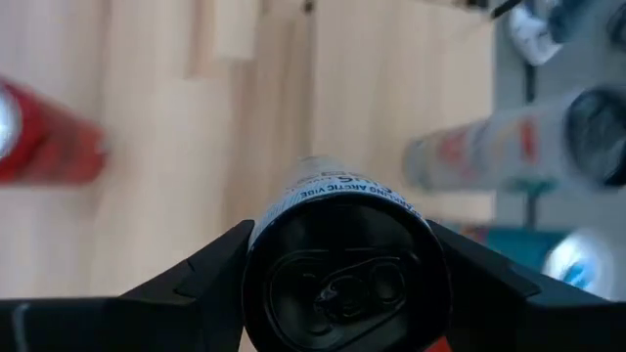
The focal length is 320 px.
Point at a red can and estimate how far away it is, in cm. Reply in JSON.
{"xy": [53, 153], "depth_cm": 20.3}
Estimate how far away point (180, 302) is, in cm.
5.6
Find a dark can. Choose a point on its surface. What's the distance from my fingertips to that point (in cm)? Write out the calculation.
Where the fingertips would meet: at (341, 231), depth ≈ 10.9 cm
Dark can: at (346, 286), depth ≈ 7.9 cm
Ahead = object depth - fingertip depth = 7.9 - 10.9 = -3.0 cm
Right of the fingertips ≈ -0.1 cm
Down from the fingertips ≈ 0.9 cm
Distance = √(ahead² + right² + down²) = √((-3.0)² + (-0.1)² + 0.9²) = 3.1 cm
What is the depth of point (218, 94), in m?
0.314
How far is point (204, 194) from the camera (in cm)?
30.7
